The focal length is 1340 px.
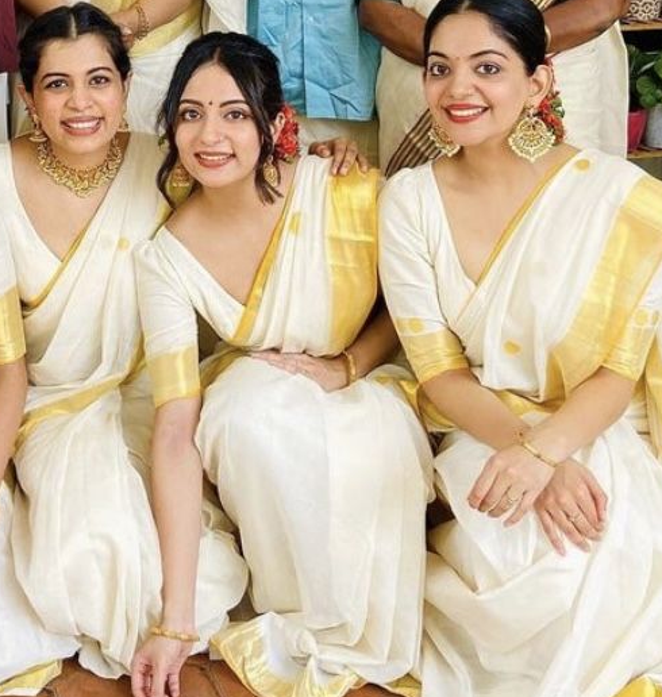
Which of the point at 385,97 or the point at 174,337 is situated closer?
the point at 174,337

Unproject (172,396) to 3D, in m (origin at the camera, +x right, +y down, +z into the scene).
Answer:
(-0.29, 0.09, 2.43)

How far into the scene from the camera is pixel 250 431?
2355 mm

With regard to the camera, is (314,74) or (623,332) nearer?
(623,332)

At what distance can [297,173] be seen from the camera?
254 cm

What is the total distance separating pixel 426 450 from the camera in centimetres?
249

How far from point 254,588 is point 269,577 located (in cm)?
6

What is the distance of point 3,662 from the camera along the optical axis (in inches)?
92.4

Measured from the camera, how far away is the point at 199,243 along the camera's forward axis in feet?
8.21

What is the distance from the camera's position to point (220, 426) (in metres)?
2.37

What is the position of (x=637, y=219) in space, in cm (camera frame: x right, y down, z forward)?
(52, -22, 229)

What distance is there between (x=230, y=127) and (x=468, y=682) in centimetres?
105

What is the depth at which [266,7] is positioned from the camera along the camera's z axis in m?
2.88

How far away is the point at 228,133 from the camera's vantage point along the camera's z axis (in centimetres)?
238

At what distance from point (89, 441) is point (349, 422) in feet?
1.58

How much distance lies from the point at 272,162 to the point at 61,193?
42cm

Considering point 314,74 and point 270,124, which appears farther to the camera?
point 314,74

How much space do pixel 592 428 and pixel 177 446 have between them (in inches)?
28.8

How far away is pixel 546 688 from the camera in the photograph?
2152mm

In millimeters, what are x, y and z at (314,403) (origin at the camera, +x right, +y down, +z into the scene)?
(-30, 98, 2418)

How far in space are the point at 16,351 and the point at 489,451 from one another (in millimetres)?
888
